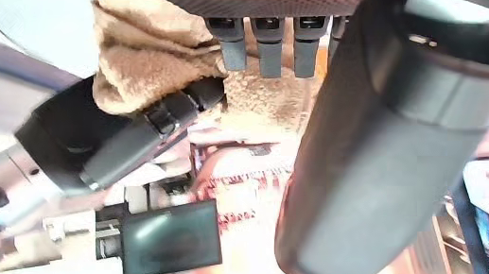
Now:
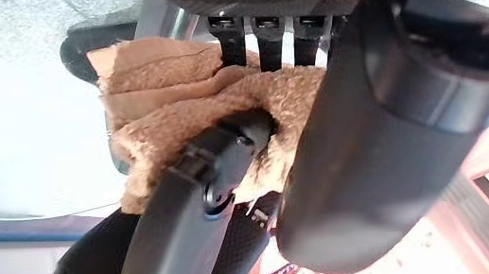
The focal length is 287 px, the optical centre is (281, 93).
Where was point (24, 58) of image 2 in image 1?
out of view
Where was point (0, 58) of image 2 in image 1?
out of view
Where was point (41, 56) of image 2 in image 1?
out of view
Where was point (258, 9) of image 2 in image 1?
on the gripper
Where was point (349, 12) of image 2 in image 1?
on the gripper
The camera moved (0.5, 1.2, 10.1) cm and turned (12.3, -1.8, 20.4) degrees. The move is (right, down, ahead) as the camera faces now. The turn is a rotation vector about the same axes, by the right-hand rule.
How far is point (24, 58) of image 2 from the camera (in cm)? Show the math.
Match in image 1: out of view, so can't triangulate
Depth ≈ 59.5 cm
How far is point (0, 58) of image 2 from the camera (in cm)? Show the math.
Match in image 1: out of view, so can't triangulate
Depth ≈ 57.5 cm
